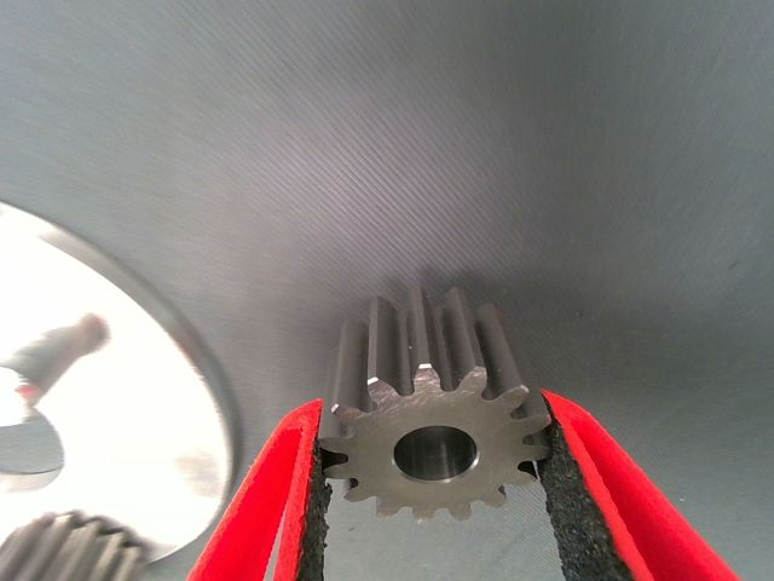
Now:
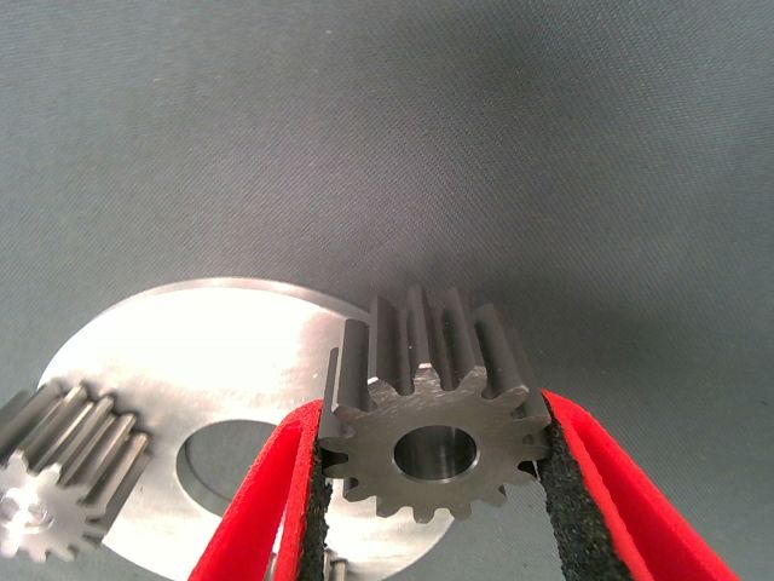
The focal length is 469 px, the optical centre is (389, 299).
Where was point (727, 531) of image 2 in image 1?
hidden
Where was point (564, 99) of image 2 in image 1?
out of view
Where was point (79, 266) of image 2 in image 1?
out of view
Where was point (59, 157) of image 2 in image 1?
out of view
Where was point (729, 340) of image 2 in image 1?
[529, 213]
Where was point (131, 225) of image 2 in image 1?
out of view
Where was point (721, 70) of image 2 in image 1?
out of view
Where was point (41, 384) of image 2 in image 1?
out of view
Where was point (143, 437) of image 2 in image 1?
out of view
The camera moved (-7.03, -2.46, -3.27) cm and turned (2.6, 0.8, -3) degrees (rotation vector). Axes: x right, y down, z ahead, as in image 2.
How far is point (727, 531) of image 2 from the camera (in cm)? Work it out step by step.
In image 1: hidden, so can't triangulate
Depth ~ 17.6 cm
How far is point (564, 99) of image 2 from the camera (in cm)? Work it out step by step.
In image 1: out of view, so can't triangulate
Depth ~ 10.6 cm
